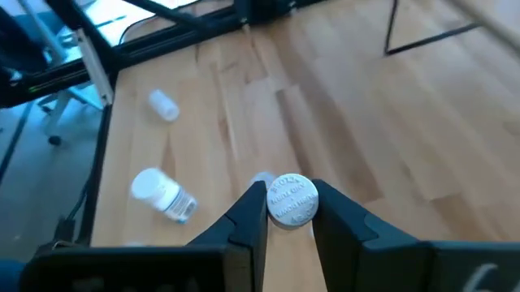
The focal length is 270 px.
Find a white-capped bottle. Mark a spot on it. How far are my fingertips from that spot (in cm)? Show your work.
Where the fingertips would meet: at (290, 191), depth: about 10.9 cm
White-capped bottle: at (292, 199), depth: about 9.0 cm
Forward = object depth - fingertip depth = 9.0 - 10.9 = -1.9 cm
Right of the fingertips: about -0.1 cm
Down from the fingertips: about -0.1 cm
Straight-line distance = sqrt(forward^2 + right^2 + down^2) = sqrt((-1.9)^2 + (-0.1)^2 + (-0.1)^2) = 1.9 cm
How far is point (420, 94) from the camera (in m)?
0.395
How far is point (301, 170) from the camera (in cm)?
36.8
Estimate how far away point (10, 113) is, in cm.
226.9
